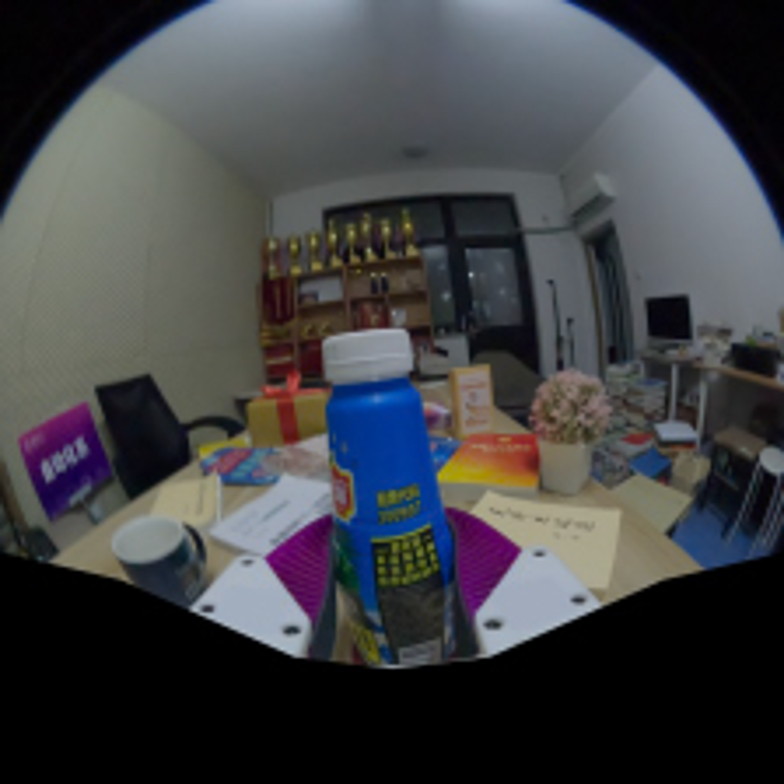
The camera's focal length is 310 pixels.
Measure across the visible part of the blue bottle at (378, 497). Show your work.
True span ≈ 3.8 cm
Opposite edges: (334, 500), (439, 494)
Span in pixels = √((439 - 334)² + (500 - 494)²) = 105 px
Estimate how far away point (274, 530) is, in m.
0.330
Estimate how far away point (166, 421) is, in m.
1.315
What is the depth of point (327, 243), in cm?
297.3
